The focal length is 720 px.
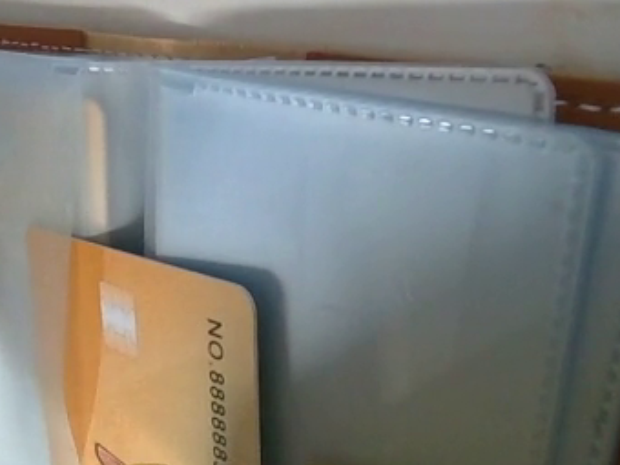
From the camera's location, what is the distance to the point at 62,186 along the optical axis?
0.111 metres

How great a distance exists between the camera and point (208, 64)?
96 mm

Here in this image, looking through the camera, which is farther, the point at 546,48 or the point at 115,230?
the point at 115,230

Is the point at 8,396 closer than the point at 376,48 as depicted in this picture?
No

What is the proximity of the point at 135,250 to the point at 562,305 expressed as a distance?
0.204ft

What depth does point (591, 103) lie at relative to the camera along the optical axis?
0.070 metres

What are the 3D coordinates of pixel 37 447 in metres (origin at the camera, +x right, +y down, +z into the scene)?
(-0.053, 0.042, 0.133)

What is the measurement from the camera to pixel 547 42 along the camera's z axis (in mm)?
75

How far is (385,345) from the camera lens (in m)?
0.082

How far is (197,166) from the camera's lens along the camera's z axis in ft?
0.306

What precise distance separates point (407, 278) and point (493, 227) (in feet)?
0.037

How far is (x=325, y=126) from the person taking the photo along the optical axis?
8.1cm

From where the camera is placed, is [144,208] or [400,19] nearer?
[400,19]

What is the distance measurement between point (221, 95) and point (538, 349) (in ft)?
0.153

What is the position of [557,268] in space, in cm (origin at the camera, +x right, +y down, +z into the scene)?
(2.3, 0.3, 7.0)

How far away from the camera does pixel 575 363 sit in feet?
0.235

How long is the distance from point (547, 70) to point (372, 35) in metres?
0.021

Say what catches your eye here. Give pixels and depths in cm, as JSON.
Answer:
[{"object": "gold credit card", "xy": [168, 369], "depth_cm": 10.1}]
